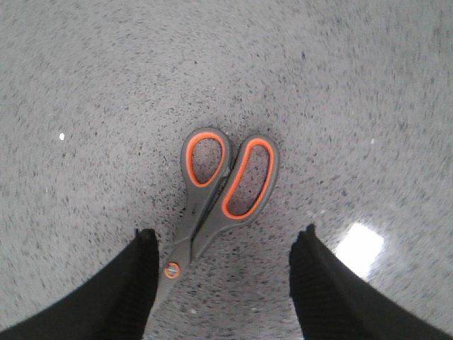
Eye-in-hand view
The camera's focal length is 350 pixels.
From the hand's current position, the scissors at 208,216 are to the left.
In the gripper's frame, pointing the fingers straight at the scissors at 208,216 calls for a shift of 1.2 cm to the left and 6.1 cm down.
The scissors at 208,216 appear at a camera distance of 25.8 cm.
